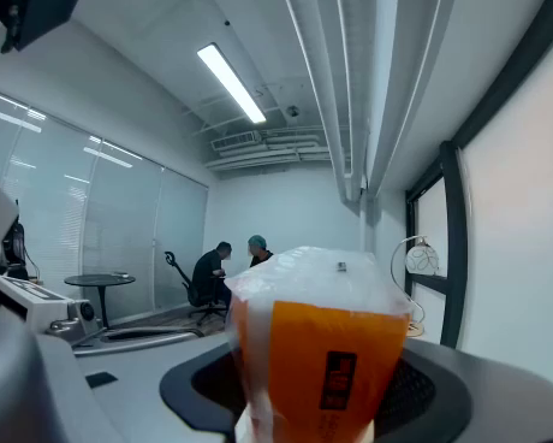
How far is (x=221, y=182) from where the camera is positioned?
401.7 cm

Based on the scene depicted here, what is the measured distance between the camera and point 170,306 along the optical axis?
2.858 metres

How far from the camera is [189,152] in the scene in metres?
3.396

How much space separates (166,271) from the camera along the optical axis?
114.47 inches

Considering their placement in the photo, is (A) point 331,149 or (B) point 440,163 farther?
(A) point 331,149

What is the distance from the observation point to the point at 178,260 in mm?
3152

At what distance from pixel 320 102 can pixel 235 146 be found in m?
2.504

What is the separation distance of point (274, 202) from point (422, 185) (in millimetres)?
2555

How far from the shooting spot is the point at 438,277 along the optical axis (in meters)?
0.898

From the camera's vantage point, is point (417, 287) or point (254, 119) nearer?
point (417, 287)

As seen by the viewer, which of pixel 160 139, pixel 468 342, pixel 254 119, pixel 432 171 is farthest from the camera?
pixel 160 139

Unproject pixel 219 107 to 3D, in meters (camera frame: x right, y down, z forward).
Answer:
(-1.040, -1.956, 2.962)

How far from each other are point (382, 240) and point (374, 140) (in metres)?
1.013

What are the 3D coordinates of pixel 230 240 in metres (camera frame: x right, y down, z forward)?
(-0.916, 0.356, 3.606)

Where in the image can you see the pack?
[322,377]

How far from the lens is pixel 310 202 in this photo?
3.190 metres

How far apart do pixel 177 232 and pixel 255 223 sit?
1.426 metres

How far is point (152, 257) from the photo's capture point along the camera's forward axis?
2.703 m
